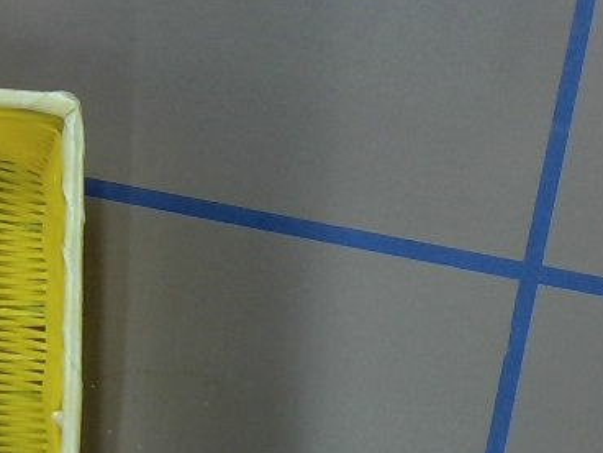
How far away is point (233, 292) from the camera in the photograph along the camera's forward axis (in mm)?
417

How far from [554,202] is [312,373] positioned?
0.162 m

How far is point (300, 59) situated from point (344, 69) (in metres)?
0.025

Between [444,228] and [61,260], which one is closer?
[61,260]

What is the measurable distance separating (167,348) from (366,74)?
18.6 cm

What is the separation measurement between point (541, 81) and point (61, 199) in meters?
0.257

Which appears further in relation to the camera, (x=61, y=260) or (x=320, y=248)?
(x=320, y=248)

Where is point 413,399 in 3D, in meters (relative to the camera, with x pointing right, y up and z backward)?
(0.062, -0.095, -0.413)

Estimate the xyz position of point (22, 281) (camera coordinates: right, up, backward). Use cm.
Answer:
(-15.1, -3.0, -41.3)

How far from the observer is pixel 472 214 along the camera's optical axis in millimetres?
411

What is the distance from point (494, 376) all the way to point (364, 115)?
0.160 meters

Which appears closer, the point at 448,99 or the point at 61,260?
the point at 61,260

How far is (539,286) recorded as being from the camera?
0.409m

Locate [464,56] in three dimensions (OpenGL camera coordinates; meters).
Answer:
(0.089, 0.093, -0.411)

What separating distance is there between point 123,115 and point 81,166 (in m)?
0.081

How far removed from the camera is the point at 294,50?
0.416m

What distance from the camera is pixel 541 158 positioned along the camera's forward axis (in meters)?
0.409

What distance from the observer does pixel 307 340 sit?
0.416 meters

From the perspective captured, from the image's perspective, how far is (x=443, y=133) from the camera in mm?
412

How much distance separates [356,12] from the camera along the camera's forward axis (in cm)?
41.4

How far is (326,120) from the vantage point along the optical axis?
0.415m
